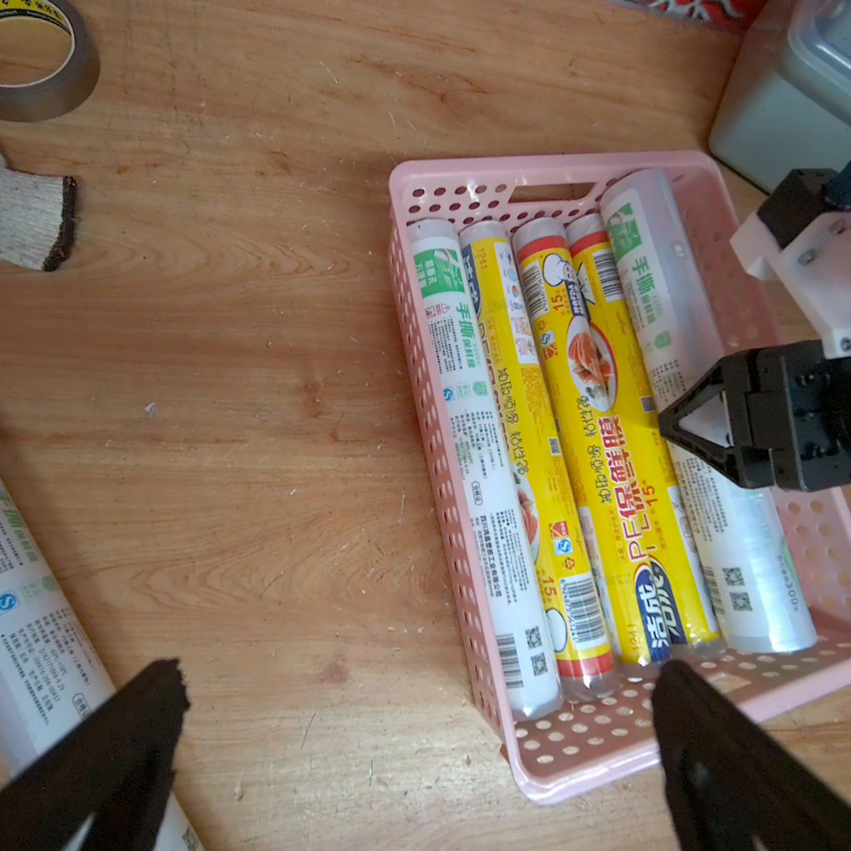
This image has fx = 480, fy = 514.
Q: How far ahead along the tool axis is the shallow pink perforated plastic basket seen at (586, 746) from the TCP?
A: Around 8.6 centimeters
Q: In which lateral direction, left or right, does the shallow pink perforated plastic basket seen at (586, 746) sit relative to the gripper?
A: Right
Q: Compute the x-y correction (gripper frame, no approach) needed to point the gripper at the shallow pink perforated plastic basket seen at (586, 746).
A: 9.2 centimeters right, then 16.9 centimeters down
